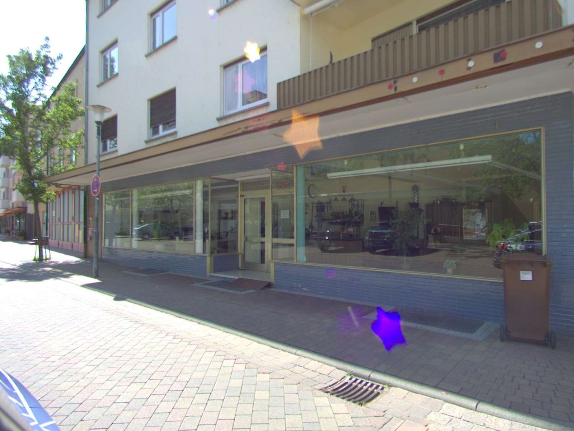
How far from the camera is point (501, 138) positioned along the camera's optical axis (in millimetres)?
5233

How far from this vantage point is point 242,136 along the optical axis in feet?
23.0

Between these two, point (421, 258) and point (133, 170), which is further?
point (133, 170)

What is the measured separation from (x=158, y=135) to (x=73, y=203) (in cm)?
1118

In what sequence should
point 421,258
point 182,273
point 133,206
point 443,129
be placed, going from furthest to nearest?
1. point 133,206
2. point 182,273
3. point 421,258
4. point 443,129

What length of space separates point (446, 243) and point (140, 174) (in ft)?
33.6

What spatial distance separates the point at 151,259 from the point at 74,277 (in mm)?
2157

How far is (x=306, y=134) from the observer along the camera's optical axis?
711 cm

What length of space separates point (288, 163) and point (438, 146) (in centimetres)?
315

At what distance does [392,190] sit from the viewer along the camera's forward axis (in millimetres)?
11773

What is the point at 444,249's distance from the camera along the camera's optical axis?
9.63m

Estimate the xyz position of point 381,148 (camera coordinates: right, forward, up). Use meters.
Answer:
(1.68, 6.25, 1.16)

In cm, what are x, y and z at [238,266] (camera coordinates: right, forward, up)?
(-139, 1046, -144)

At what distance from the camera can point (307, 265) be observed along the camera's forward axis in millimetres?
7426

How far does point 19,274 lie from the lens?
11.4 m

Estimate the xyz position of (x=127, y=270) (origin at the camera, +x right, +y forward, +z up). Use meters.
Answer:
(-5.11, 11.72, -1.71)

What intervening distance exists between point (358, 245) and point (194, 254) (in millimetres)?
5293

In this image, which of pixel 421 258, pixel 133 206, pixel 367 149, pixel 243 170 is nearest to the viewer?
pixel 367 149

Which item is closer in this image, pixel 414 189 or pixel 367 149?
pixel 367 149

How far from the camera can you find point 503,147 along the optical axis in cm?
783

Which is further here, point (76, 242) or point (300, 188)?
point (76, 242)

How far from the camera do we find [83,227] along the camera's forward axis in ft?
59.7

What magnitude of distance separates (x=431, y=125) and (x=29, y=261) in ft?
53.5
